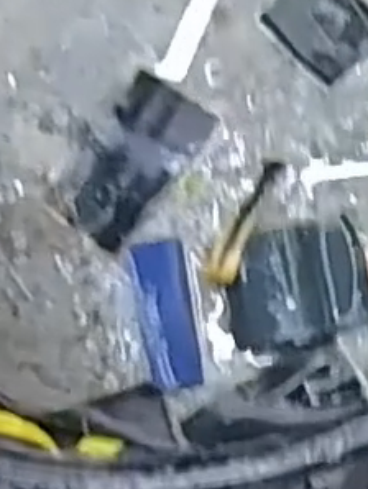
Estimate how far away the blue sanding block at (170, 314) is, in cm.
64.5
